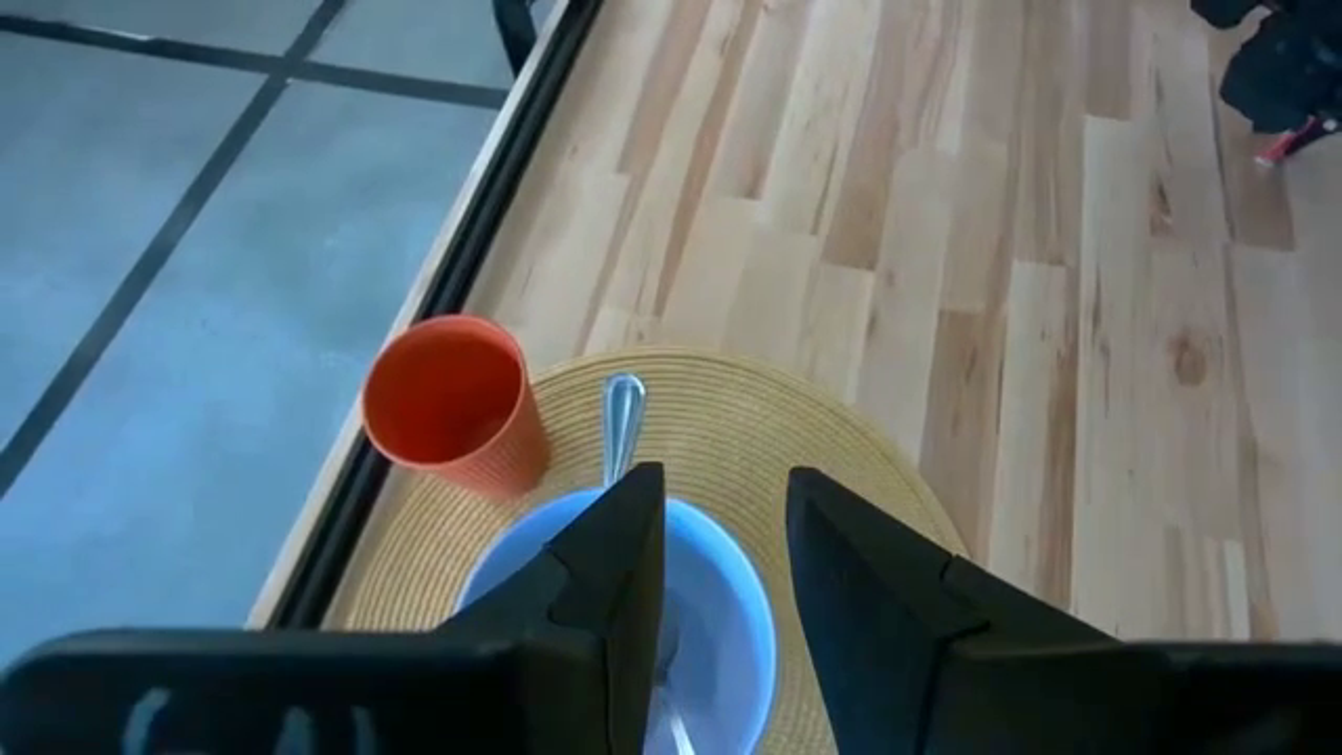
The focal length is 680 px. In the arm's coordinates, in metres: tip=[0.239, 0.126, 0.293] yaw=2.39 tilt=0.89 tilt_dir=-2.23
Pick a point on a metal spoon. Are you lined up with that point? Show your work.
Metal spoon: at (625, 420)
Spot straight below the gripper: (759, 684)
Gap right in the image ≈ -0.057 m
Gap up in the image ≈ 0.117 m
Image right, in the arm's axes = (cos(yaw), sin(yaw)) = (cos(2.39), sin(2.39)) = (-0.731, 0.683)
Image up, in the arm's axes = (-sin(yaw), cos(yaw)) = (-0.683, -0.731)
Move = gap right × image right + gap up × image up = -0.057 × (-0.731, 0.683) + 0.117 × (-0.683, -0.731) = (-0.038, -0.124) m
New position = tip + move = (0.239, 0.126) + (-0.038, -0.124) = (0.201, 0.002) m
Distance to move = √((-0.038)² + (-0.124)²) = 0.130 m
Lined up (within 0.02 m)? 0.130 ≥ 0.02, so no
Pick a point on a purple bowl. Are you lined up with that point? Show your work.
Purple bowl: at (722, 609)
Spot straight below the gripper: (759, 684)
Gap right in the image ≈ -0.017 m
Gap up in the image ≈ 0.040 m
Image right, in the arm's axes = (cos(yaw), sin(yaw)) = (cos(2.39), sin(2.39)) = (-0.731, 0.683)
Image up, in the arm's axes = (-sin(yaw), cos(yaw)) = (-0.683, -0.731)
Move = gap right × image right + gap up × image up = -0.017 × (-0.731, 0.683) + 0.040 × (-0.683, -0.731) = (-0.015, -0.041) m
New position = tip + move = (0.239, 0.126) + (-0.015, -0.041) = (0.224, 0.085) m
Distance to move = √((-0.015)² + (-0.041)²) = 0.044 m
Lined up (within 0.02 m)? 0.044 ≥ 0.02, so no
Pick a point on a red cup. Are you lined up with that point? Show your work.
Red cup: at (447, 403)
Spot straight below the gripper: (759, 684)
Gap right in the image ≈ -0.169 m
Gap up in the image ≈ 0.151 m
Image right, in the arm's axes = (cos(yaw), sin(yaw)) = (cos(2.39), sin(2.39)) = (-0.731, 0.683)
Image up, in the arm's axes = (-sin(yaw), cos(yaw)) = (-0.683, -0.731)
Move = gap right × image right + gap up × image up = -0.169 × (-0.731, 0.683) + 0.151 × (-0.683, -0.731) = (0.020, -0.226) m
New position = tip + move = (0.239, 0.126) + (0.020, -0.226) = (0.259, -0.100) m
Distance to move = √(0.020² + (-0.226)²) = 0.227 m
Lined up (within 0.02 m)? 0.227 ≥ 0.02, so no
